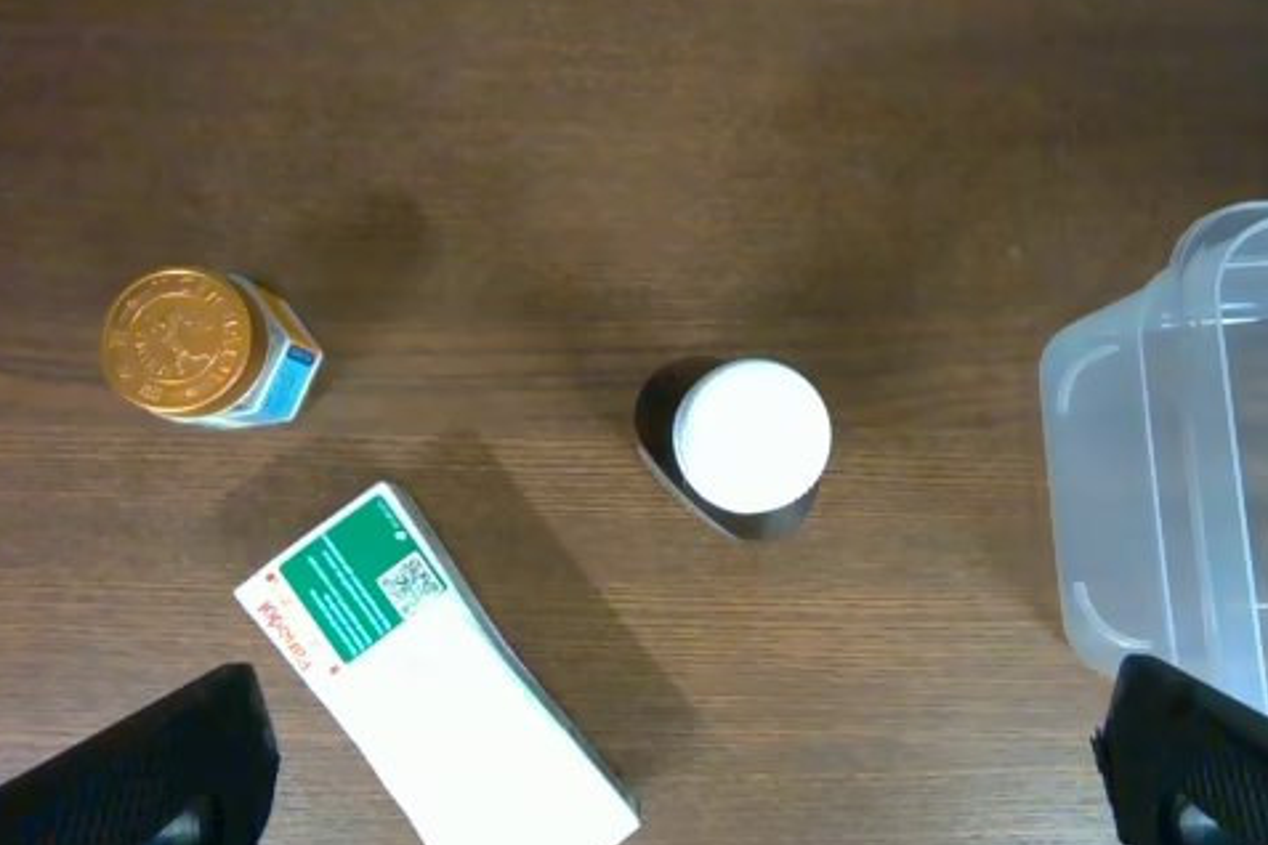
(1) What would you say the width of the gold-lidded jar at 192,344 is?
Solution: 3.9 cm.
(2) Who's closer to the camera, the white box at 442,697 or the dark white-capped bottle at 748,442?
Solution: The dark white-capped bottle.
